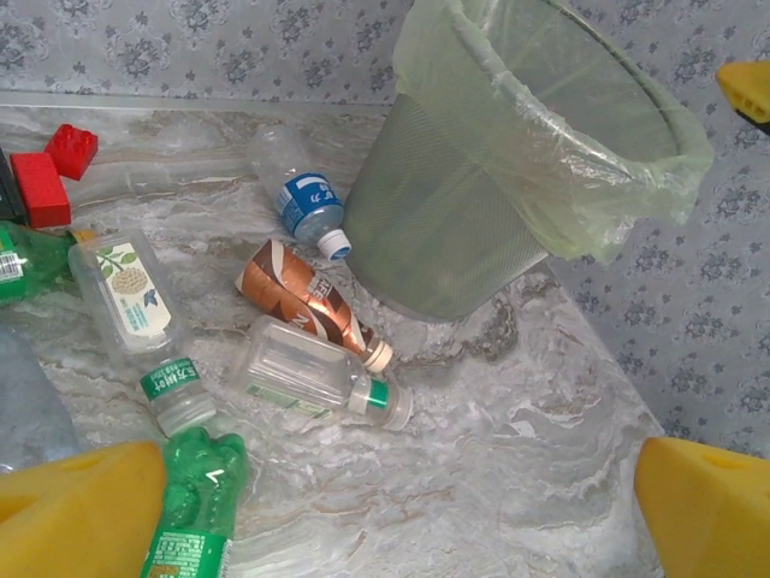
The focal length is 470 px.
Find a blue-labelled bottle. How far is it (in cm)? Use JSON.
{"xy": [311, 211], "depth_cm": 48.9}
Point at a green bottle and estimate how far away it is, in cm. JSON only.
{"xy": [207, 469], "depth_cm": 32.0}
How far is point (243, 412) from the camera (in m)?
0.405
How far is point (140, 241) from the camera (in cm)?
37.5
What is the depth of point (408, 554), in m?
0.405
